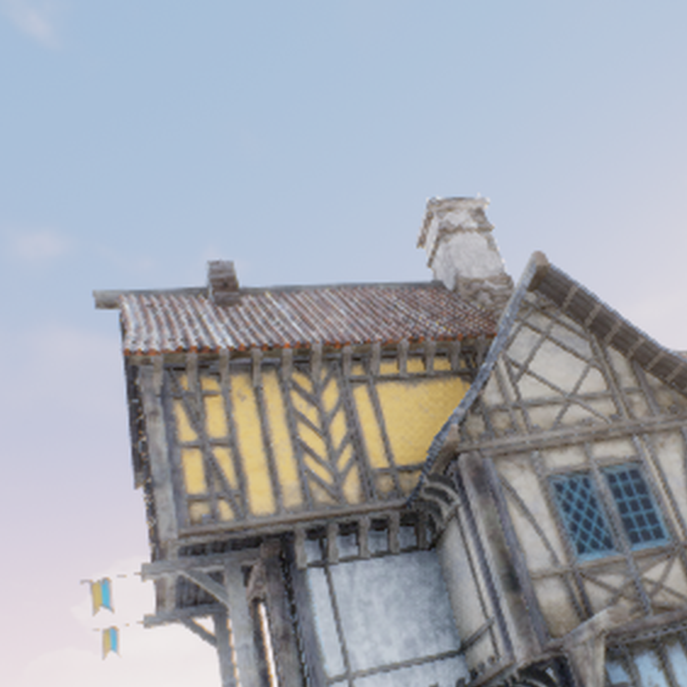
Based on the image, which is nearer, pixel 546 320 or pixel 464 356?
pixel 546 320

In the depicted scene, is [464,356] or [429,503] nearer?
[429,503]

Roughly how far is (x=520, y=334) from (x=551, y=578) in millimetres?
4094

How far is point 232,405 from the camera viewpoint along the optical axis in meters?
12.9

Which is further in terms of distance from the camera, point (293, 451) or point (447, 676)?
point (293, 451)

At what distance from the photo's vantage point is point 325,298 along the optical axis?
1650 cm

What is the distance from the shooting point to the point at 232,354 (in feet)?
43.0

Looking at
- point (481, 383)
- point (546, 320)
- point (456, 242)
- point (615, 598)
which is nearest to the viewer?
point (615, 598)

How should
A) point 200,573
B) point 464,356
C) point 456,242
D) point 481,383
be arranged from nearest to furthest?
point 481,383
point 200,573
point 464,356
point 456,242

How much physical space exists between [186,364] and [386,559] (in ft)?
14.8

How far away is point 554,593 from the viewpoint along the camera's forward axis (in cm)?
1009

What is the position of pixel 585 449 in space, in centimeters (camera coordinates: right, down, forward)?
(371, 163, 1139)

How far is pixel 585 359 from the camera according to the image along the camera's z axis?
12.4 m

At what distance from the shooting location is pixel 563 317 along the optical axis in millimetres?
12863

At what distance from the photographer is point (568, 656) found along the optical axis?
9454 mm

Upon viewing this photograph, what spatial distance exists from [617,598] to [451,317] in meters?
6.76

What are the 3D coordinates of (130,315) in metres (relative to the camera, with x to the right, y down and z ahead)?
(-3.83, -0.42, 15.04)

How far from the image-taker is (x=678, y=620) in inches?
394

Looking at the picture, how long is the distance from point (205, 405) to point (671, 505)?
7.42 metres

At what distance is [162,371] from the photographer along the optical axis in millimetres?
12775

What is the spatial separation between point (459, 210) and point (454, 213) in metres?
0.15

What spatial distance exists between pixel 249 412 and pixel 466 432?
3.64m

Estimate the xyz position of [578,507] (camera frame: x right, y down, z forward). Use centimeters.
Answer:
(345, 242, 1086)
